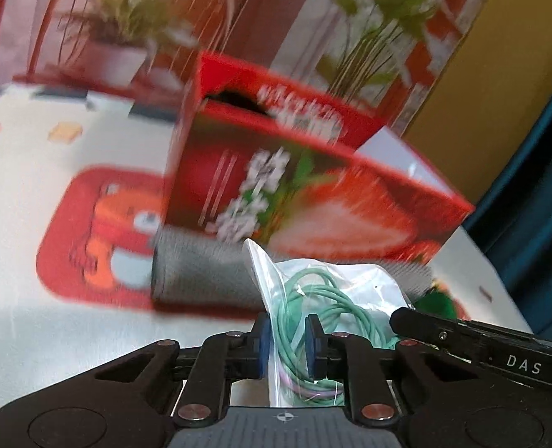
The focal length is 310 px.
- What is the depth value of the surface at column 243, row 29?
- 21.1 in
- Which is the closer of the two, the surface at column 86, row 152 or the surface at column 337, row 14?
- The surface at column 86, row 152
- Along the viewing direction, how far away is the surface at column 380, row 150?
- 17.4 in
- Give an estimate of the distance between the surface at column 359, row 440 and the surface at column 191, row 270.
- 6.5 in
